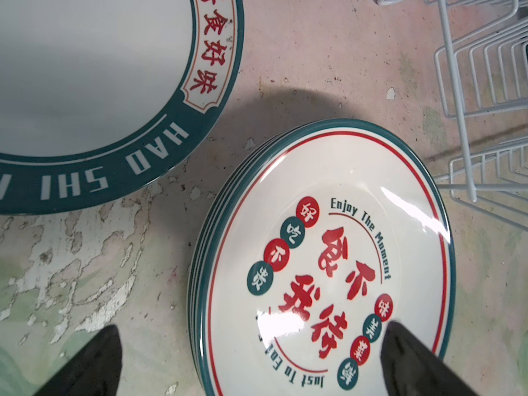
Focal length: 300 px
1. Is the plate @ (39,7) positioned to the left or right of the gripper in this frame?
left
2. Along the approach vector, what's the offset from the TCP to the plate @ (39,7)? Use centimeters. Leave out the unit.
9
